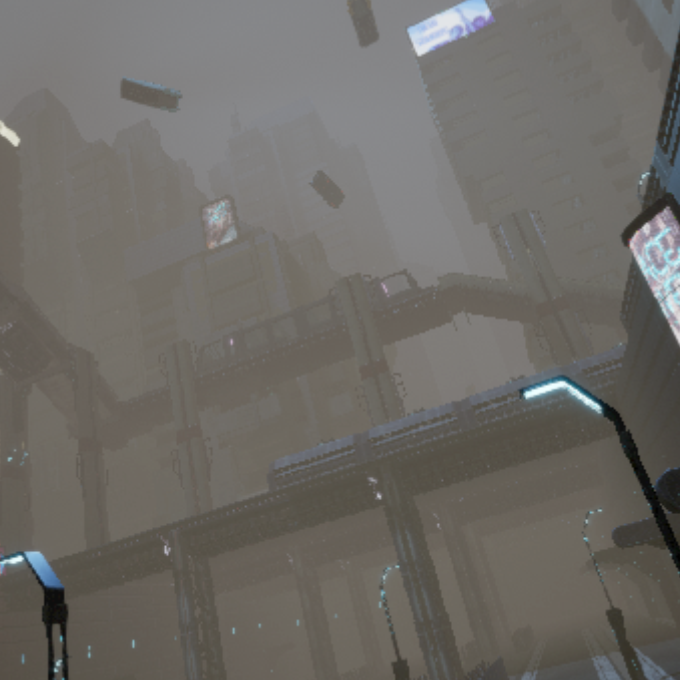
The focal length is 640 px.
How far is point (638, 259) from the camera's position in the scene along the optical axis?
2234cm

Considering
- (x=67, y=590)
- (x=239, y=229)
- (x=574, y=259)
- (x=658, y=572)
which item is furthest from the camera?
(x=239, y=229)

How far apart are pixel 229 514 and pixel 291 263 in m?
43.3

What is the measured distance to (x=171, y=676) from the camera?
54447mm

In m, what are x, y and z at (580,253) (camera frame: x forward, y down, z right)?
(63.83, -8.48, 23.67)

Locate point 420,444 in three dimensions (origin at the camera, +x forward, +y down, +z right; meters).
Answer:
(34.84, 5.66, 4.32)

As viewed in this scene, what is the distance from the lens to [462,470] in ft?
115

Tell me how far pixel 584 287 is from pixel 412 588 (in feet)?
89.5

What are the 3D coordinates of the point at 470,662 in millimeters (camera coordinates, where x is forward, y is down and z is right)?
(48711, 24506, 9855)

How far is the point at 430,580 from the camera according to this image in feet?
118

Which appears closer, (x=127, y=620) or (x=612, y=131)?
(x=127, y=620)

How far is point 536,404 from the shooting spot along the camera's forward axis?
34294 millimetres

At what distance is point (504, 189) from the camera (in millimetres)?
68195

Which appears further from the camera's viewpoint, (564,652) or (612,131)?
(612,131)

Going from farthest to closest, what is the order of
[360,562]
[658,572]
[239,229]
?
[239,229], [360,562], [658,572]

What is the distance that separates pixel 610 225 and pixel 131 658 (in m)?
57.9

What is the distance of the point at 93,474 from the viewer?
48.9m

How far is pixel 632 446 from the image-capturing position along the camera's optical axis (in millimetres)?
6910

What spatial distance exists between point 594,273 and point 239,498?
40.9 meters

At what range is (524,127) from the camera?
70.0 m

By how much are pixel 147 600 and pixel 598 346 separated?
150ft

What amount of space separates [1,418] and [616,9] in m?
61.2

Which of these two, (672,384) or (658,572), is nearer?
(672,384)
